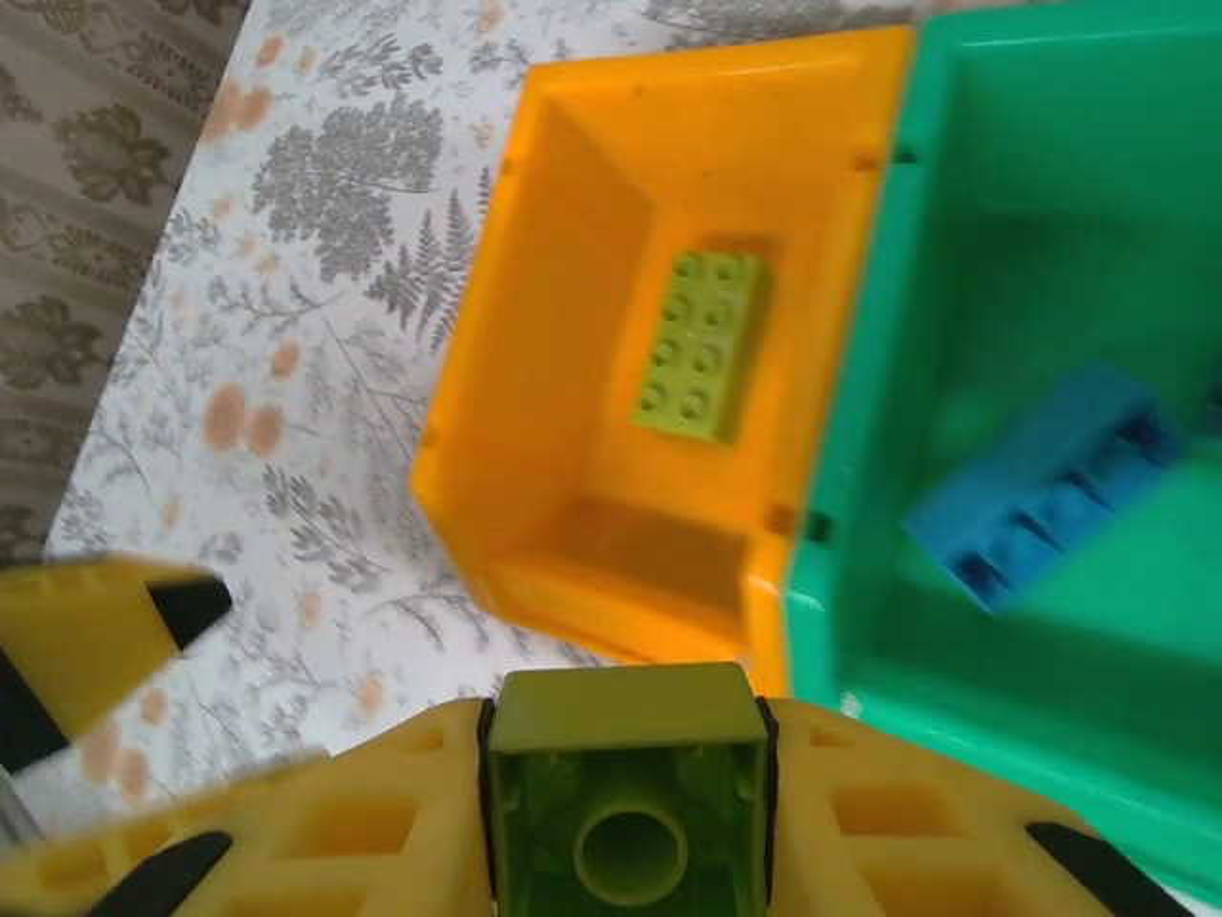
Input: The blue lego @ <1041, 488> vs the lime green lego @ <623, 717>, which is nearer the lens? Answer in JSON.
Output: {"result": "lime green lego"}
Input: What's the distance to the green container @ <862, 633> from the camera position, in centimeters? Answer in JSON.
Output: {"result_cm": 19.5}
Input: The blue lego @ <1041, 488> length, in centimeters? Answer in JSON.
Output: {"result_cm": 6.2}
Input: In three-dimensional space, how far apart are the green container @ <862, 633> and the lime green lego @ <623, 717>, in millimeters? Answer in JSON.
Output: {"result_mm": 130}
